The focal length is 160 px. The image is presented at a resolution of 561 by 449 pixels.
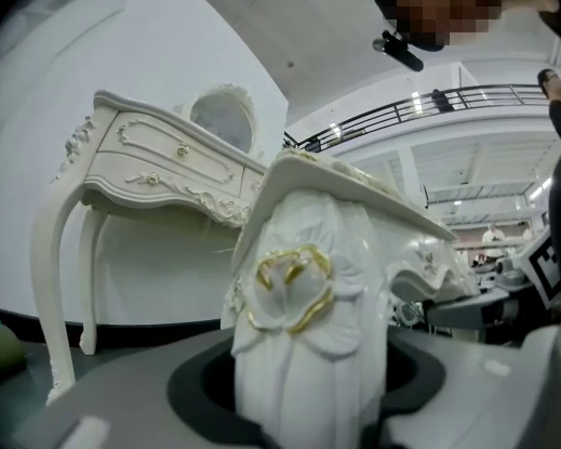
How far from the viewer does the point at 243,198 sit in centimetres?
51.4

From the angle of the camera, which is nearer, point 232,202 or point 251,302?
point 251,302

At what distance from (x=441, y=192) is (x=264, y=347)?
9.772ft

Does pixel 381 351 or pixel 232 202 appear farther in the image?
pixel 232 202

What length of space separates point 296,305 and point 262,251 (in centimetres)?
3.5

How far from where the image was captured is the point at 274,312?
66 millimetres

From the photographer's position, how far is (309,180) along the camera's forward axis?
3.77 inches

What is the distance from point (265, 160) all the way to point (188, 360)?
1186mm

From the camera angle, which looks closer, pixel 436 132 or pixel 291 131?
pixel 436 132

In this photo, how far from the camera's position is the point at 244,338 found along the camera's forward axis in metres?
0.07

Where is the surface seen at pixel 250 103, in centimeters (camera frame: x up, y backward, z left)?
(88.6, -107.0, 23.9)

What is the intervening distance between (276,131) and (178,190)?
45.33 inches

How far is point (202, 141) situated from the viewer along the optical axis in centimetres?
42.0

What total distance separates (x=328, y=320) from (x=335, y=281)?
0.058ft

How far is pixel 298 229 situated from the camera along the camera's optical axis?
0.283ft

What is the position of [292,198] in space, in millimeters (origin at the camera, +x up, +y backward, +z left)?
(16, -99, -7)

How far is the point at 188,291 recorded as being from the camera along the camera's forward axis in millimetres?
589

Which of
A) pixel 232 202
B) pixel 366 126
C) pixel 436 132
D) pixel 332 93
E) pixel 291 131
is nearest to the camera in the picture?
pixel 232 202

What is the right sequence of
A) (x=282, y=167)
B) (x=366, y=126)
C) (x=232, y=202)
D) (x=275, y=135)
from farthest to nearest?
(x=366, y=126)
(x=275, y=135)
(x=232, y=202)
(x=282, y=167)

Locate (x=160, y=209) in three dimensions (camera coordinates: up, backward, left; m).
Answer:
(0.059, -0.510, 0.413)

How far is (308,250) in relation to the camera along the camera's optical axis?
7.6 cm

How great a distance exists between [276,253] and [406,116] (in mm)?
3981

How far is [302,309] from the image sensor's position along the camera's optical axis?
0.06 metres
